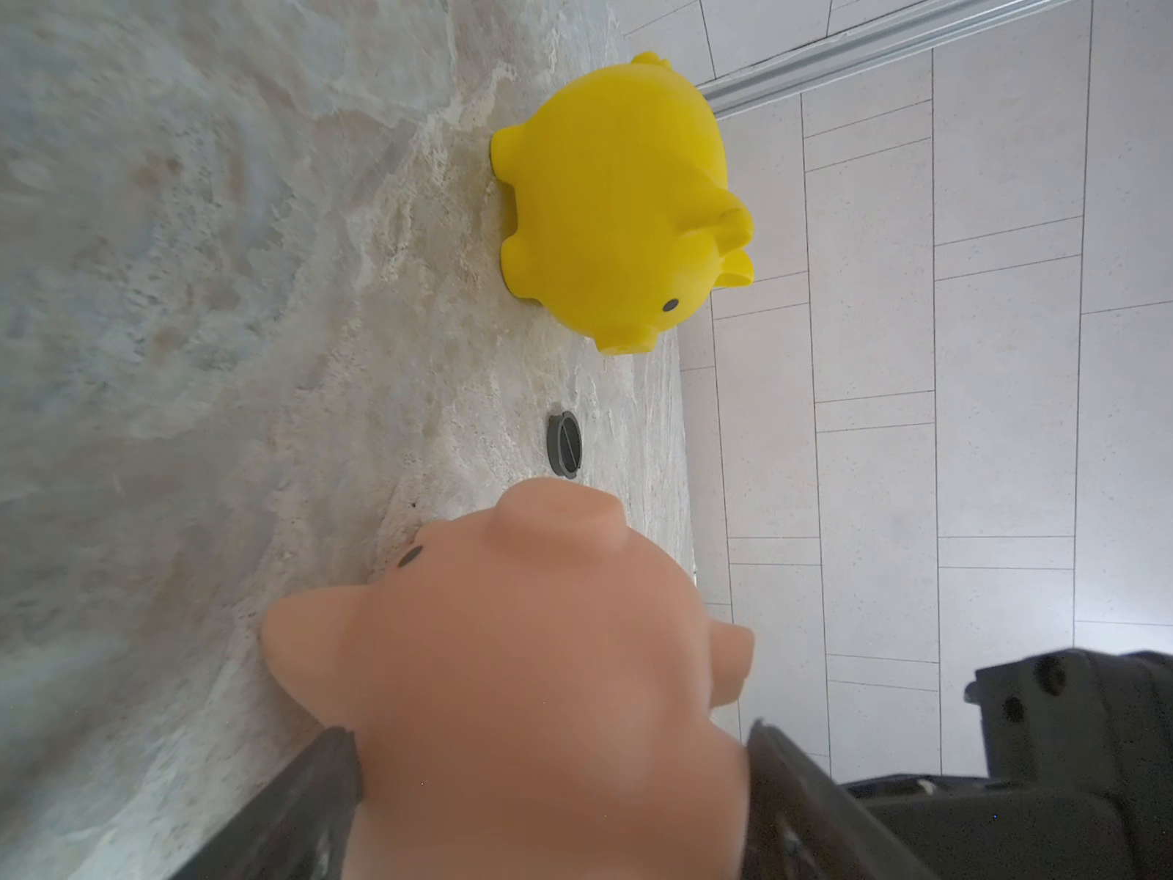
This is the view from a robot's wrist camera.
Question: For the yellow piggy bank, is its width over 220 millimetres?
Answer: No

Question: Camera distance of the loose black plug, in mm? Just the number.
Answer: 284

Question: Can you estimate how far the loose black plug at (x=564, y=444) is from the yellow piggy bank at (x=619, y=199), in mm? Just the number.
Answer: 124

